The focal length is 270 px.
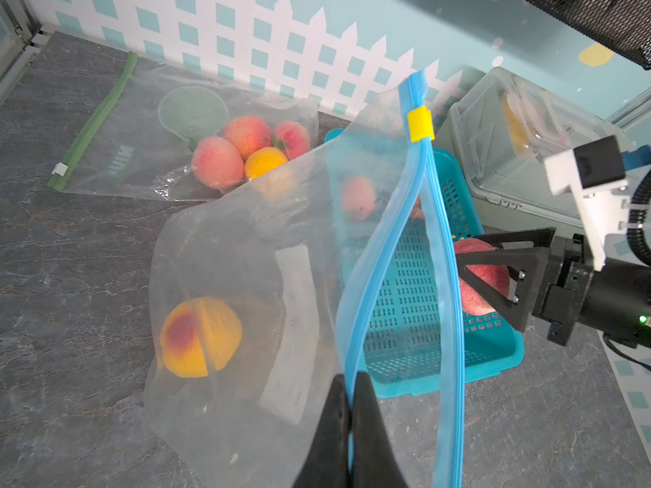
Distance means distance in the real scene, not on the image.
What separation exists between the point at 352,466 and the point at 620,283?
25.9cm

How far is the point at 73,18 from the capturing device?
0.479 m

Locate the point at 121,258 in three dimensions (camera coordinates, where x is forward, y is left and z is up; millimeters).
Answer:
(363, 249, -16)

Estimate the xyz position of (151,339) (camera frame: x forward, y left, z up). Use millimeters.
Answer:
(340, 199, -103)

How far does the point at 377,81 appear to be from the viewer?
565mm

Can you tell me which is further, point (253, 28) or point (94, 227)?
point (253, 28)

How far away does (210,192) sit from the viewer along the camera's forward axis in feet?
1.421

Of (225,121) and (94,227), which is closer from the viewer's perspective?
(94,227)

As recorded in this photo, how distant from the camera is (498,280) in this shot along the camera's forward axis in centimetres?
24.2

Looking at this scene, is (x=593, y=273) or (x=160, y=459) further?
(x=160, y=459)

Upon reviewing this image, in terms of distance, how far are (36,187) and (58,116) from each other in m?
0.111

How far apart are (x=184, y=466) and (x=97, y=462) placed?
3.01 inches

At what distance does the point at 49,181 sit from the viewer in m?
0.374

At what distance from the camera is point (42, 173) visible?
1.233 feet

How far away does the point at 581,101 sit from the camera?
60.2cm

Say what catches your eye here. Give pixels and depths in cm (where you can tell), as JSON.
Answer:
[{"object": "yellow-orange fruit", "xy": [199, 338]}, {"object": "peach", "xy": [484, 275], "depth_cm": 24.8}, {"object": "green zipper", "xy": [96, 122], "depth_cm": 42.1}]

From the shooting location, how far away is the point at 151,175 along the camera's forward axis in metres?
0.415

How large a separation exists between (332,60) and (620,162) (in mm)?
493
